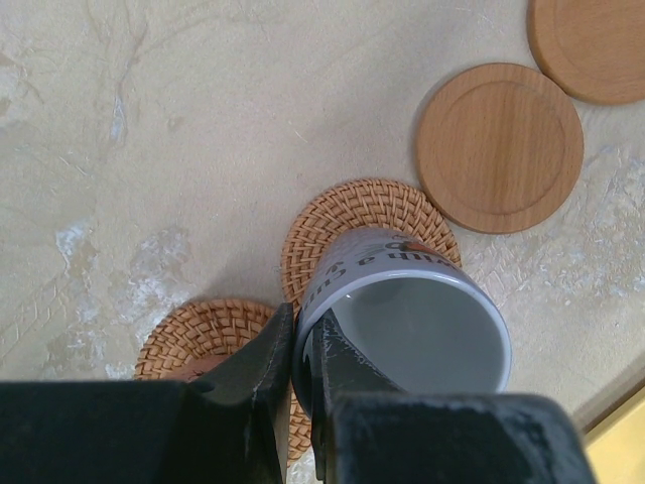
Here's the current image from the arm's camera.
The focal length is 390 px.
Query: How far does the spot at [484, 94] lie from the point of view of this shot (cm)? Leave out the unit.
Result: 20.5
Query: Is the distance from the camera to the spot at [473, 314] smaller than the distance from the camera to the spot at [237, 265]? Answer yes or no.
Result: yes
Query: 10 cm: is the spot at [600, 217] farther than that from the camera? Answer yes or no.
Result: yes
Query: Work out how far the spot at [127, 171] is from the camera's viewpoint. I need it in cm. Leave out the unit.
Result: 21.2
